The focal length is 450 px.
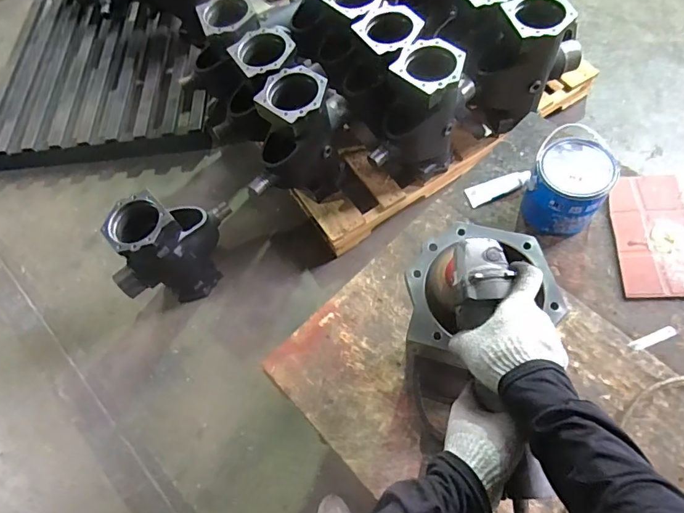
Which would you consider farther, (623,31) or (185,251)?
(623,31)

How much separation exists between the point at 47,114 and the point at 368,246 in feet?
4.85

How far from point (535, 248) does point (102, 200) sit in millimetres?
1823

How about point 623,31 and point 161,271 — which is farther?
point 623,31

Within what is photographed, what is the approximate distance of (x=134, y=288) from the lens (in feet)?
4.75

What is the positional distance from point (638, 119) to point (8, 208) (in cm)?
259.4

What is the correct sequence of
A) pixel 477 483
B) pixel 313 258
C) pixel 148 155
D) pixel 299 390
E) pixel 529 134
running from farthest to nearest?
pixel 148 155
pixel 313 258
pixel 529 134
pixel 299 390
pixel 477 483

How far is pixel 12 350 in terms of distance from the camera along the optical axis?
1.64m

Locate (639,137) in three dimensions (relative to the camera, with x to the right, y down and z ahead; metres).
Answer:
(1.165, -0.465, 1.756)

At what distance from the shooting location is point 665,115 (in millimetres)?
1816

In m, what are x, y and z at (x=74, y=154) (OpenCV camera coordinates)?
(-1.079, -0.412, 1.850)

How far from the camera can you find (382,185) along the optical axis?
159.7cm

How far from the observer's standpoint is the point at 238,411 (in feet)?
4.75

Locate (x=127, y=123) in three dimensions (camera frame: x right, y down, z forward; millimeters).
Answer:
(-877, -544, 1865)

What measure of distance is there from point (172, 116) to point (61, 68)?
0.61 meters

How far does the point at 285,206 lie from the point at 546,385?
57.63 inches

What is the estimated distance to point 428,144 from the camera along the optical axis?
140.4 cm

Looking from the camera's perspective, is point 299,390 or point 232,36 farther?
point 232,36

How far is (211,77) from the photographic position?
155.8 cm

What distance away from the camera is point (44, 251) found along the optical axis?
5.943ft

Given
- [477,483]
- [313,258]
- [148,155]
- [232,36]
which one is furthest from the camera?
[148,155]

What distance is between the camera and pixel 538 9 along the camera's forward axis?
4.276 ft

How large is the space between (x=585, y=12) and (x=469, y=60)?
1056mm
